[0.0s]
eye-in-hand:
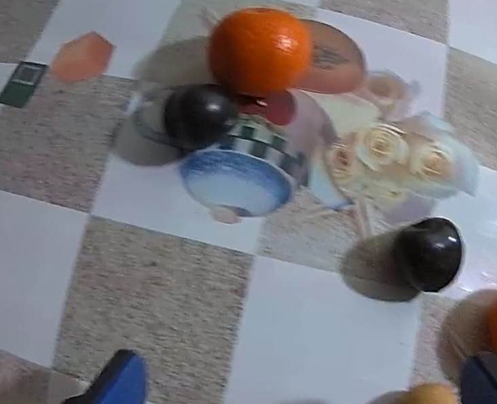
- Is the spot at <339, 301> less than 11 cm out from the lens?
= No.
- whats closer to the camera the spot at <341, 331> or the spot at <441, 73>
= spot at <341, 331>
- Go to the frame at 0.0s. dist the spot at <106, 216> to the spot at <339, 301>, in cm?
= 9.4
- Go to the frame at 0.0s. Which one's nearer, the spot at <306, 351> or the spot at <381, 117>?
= spot at <306, 351>
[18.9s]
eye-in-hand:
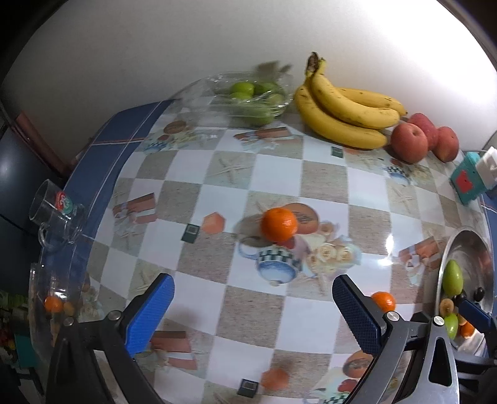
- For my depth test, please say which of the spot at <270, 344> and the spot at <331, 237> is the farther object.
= spot at <331, 237>
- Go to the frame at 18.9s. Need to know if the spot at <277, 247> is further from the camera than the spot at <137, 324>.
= Yes.
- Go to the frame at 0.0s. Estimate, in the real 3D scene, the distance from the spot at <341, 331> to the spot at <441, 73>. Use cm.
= 12.9
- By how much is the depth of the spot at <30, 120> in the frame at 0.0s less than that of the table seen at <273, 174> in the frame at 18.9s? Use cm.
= 8.8
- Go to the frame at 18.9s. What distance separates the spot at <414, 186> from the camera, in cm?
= 22.7
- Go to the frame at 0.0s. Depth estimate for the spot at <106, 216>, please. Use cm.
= 15.6
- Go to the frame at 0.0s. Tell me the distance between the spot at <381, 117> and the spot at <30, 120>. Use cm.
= 15.6
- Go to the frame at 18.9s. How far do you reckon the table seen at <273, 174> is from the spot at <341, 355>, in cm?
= 24.7
